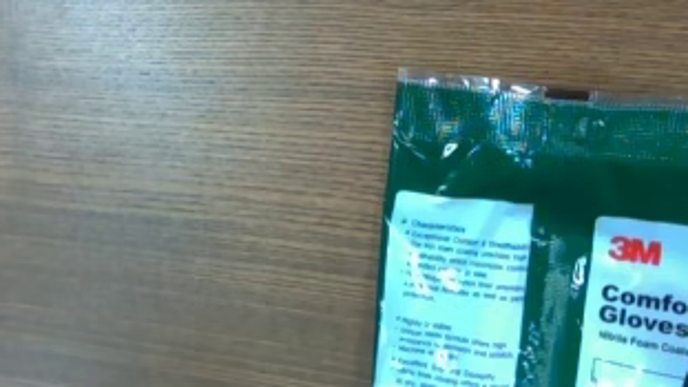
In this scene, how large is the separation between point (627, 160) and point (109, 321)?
0.711ft

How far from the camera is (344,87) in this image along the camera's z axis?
0.273 meters

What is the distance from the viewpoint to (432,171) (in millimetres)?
262

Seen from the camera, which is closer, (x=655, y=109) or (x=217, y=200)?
(x=655, y=109)

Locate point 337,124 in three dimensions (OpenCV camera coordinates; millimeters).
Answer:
(-3, -27, 275)

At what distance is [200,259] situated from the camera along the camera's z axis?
296 mm

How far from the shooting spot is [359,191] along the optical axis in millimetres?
276

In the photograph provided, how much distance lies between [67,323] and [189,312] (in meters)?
0.059

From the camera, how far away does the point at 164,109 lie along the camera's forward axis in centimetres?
29.2

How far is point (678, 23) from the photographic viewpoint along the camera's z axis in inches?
9.52

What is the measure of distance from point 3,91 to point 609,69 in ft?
0.823

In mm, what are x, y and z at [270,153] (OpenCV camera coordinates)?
(-29, -16, 283)

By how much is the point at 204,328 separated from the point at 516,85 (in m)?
0.158

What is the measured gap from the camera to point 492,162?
0.255m

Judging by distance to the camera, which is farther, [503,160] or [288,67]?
[288,67]

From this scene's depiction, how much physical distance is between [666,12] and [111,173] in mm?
223

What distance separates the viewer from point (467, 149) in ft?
0.846

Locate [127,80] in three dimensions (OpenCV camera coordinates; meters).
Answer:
(-0.091, -0.047, 0.295)

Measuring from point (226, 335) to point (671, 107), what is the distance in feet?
0.616

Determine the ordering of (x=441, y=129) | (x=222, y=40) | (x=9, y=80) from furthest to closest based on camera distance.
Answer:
(x=9, y=80) > (x=222, y=40) > (x=441, y=129)

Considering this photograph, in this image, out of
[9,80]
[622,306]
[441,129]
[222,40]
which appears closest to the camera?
[622,306]

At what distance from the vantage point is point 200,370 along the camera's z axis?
0.989ft
